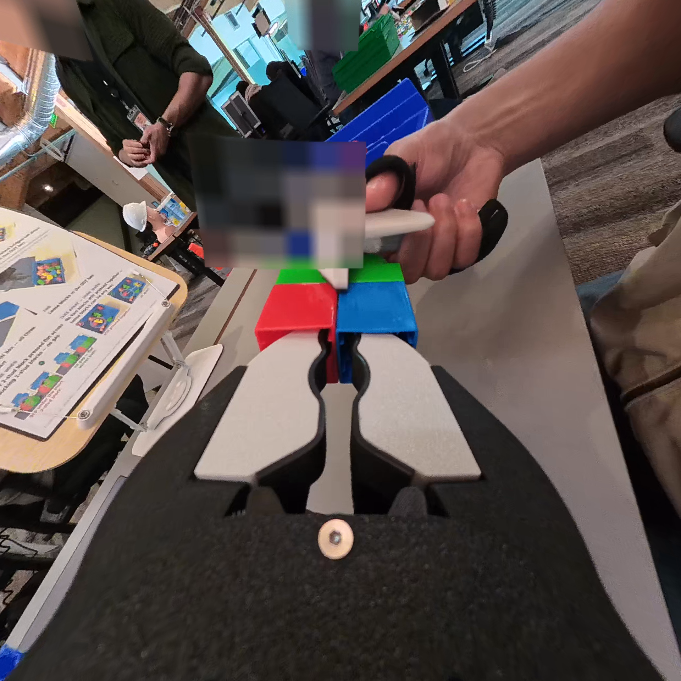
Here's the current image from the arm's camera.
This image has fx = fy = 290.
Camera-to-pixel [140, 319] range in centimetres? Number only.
45.8

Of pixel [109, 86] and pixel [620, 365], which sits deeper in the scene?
pixel [109, 86]

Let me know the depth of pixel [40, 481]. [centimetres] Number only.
123.4

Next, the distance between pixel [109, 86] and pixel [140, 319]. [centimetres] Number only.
133.2

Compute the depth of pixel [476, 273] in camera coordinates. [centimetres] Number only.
28.3

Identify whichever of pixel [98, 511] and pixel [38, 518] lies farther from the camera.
pixel [38, 518]

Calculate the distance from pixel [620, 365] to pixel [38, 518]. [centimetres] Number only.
211.8

